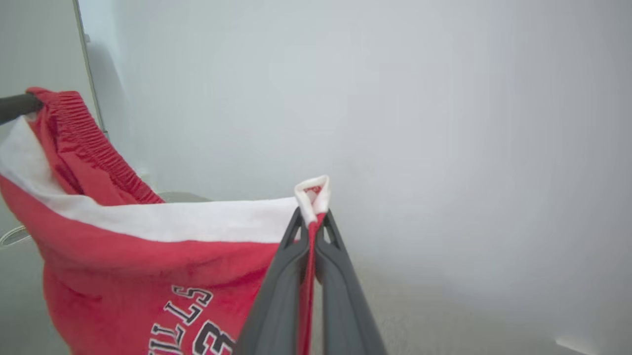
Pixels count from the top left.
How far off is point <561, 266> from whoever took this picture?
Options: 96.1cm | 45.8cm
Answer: 45.8cm
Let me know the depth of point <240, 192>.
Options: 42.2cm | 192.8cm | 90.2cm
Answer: 90.2cm
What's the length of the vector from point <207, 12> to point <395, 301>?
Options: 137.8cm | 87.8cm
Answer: 87.8cm
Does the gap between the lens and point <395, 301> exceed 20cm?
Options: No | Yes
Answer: Yes
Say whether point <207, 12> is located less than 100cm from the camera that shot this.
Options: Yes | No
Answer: Yes
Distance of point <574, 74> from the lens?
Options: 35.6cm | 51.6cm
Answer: 35.6cm
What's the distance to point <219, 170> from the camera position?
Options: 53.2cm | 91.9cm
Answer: 91.9cm
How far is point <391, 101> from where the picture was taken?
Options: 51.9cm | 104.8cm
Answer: 51.9cm
